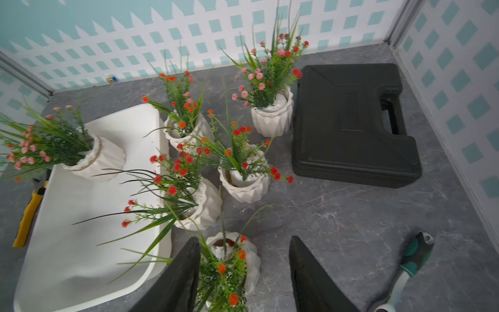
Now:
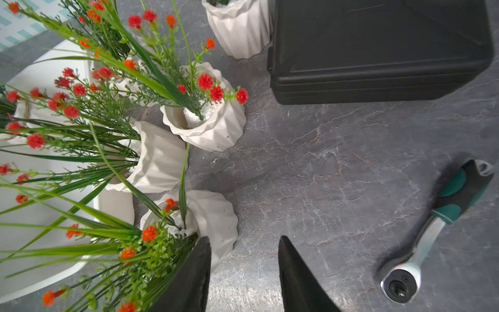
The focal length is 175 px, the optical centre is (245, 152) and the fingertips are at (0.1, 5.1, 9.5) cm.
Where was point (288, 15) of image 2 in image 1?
[307, 124]
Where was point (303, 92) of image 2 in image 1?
[314, 172]
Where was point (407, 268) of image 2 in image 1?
[386, 308]
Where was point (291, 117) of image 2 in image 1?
[303, 185]
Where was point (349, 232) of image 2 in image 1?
[345, 278]
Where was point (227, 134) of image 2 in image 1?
[260, 192]
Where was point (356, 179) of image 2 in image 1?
[349, 237]
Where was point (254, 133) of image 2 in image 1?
[275, 193]
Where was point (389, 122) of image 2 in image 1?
[369, 198]
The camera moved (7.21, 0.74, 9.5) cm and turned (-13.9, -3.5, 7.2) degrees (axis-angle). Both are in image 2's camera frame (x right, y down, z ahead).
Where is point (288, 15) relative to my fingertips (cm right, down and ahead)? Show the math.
In image 1: (307, 124)
Lens distortion: small, but non-square pixels can throw off triangulation
Estimated depth ~ 20.0 cm
Right of the camera ~ 5.0 cm
Down from the camera ~ -14.6 cm
Offset = (right, down, depth) - fingertips = (5.0, -14.6, 20.0) - (0.1, 5.1, 9.5) = (4.9, -19.7, 10.5) cm
Between the fingers? no
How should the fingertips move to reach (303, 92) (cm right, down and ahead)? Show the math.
In image 1: (314, 172)
Lens distortion: small, but non-square pixels can throw off triangulation
Estimated depth ~ 20.2 cm
Right of the camera ~ 6.7 cm
Down from the camera ~ -6.4 cm
Offset = (right, down, depth) - fingertips = (6.7, -6.4, 20.2) - (0.1, 5.1, 9.5) = (6.6, -11.5, 10.7) cm
Between the fingers? no
